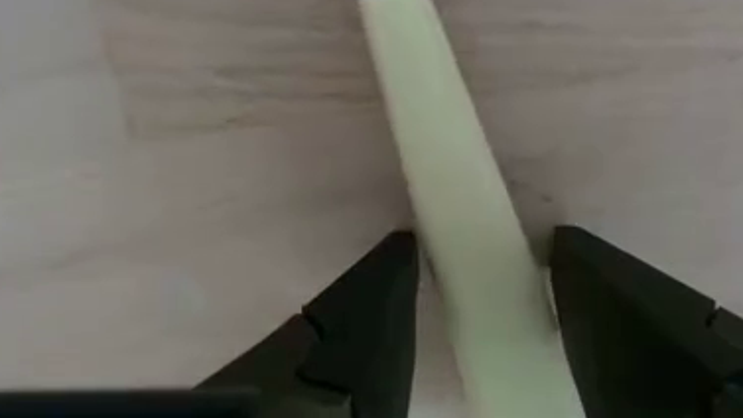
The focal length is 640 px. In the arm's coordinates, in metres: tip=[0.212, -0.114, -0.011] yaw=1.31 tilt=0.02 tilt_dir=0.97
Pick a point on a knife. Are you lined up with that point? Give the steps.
Knife: pixel (432, 152)
Going straight down, the gripper lands at: (476, 249)
Gap right in the image ≈ -0.008 m
Gap up in the image ≈ 0.018 m
Image right, in the arm's axes = (cos(yaw), sin(yaw)) = (cos(1.31), sin(1.31)) = (0.258, 0.966)
Image up, in the arm's axes = (-sin(yaw), cos(yaw)) = (-0.966, 0.258)
Move = gap right × image right + gap up × image up = -0.008 × (0.258, 0.966) + 0.018 × (-0.966, 0.258) = (-0.019, -0.003) m
Goal = tip + move = (0.212, -0.114) + (-0.019, -0.003) = (0.193, -0.117) m
Distance to move = √((-0.019)² + (-0.003)²) = 0.019 m
Lined up (within 0.02 m)? 0.019 < 0.02, so yes
